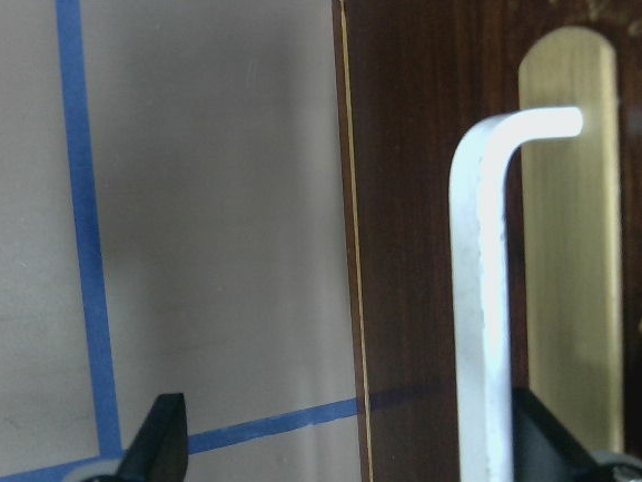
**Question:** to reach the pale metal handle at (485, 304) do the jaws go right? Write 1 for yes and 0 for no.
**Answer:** 1

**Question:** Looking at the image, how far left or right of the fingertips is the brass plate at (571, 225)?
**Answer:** Right: 58 millimeters

